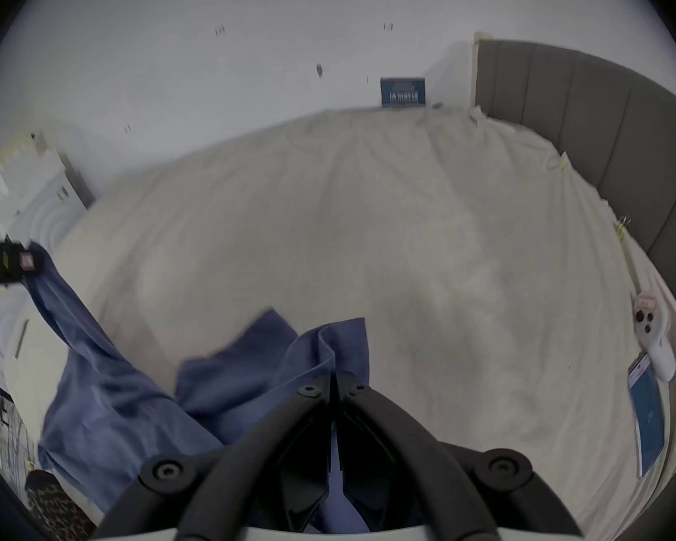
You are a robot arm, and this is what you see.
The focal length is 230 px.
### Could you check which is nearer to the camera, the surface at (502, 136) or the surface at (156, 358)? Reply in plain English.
The closer one is the surface at (156, 358).

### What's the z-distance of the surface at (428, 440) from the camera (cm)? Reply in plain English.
Around 5.3 cm.

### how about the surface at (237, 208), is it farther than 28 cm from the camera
Yes.

